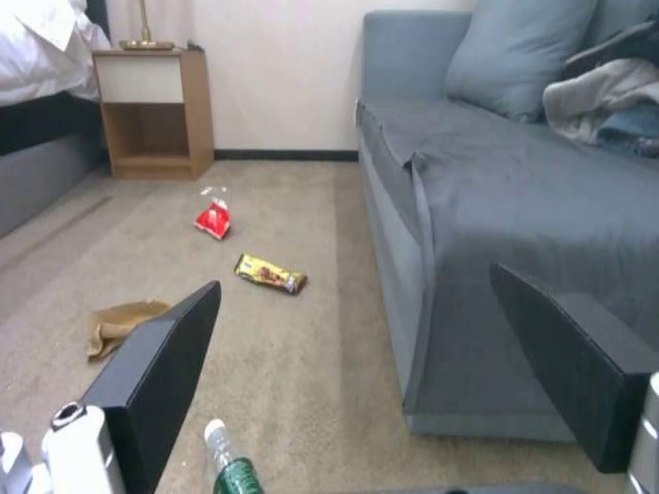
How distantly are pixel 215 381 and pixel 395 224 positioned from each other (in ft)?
1.343

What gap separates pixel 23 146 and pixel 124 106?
0.528 m

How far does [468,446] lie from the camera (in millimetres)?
549

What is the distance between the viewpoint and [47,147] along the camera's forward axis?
4.440ft

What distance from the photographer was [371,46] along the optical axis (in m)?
1.614

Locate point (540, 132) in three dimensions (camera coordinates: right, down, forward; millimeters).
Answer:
(562, -221, 889)

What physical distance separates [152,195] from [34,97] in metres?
0.459

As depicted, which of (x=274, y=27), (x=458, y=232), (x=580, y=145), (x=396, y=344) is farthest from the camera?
(x=274, y=27)

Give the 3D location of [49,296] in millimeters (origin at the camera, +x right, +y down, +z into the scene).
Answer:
(-728, 104, 868)

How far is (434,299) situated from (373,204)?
47.7 centimetres

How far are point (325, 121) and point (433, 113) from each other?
2.976ft

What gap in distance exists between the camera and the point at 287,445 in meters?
0.548

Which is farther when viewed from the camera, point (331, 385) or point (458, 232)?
point (331, 385)

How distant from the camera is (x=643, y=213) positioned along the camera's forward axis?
1.392ft

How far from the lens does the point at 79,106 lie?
151.1 cm

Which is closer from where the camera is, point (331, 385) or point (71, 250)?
point (331, 385)

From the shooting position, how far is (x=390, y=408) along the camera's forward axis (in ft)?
1.997

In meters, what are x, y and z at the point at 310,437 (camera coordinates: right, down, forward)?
(-0.031, 0.243, 0.560)

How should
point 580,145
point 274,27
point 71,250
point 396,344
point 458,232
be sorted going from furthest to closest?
point 274,27, point 71,250, point 580,145, point 396,344, point 458,232

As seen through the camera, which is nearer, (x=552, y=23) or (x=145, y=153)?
(x=552, y=23)

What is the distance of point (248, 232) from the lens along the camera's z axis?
1.188 m

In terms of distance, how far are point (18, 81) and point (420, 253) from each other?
1.423 meters

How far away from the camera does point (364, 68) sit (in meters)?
1.651
